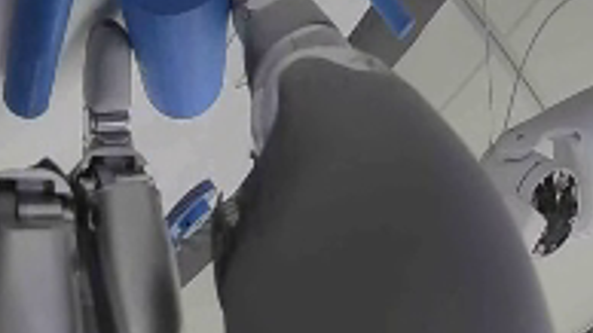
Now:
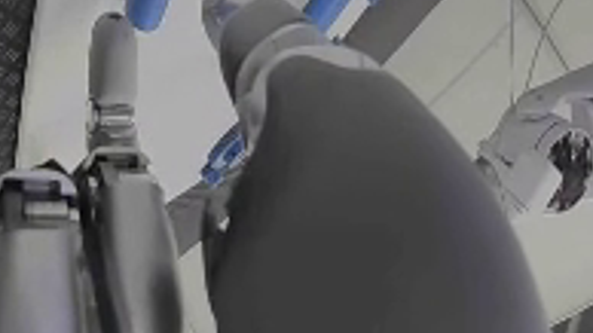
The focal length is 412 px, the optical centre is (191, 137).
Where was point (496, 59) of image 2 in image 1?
[470, 101]
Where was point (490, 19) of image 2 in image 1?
[462, 62]
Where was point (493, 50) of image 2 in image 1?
[466, 92]
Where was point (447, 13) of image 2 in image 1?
[419, 58]
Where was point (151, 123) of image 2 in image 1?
hidden
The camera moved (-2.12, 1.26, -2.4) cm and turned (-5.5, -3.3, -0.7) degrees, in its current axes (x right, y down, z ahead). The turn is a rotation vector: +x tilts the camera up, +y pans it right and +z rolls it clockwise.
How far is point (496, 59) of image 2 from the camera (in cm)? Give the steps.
In image 1: (470, 101)
Lens distortion: too large to triangulate
Estimated depth ≈ 125.4 cm
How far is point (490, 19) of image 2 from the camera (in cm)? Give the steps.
In image 1: (462, 62)
Lens distortion: too large to triangulate
Estimated depth ≈ 122.7 cm
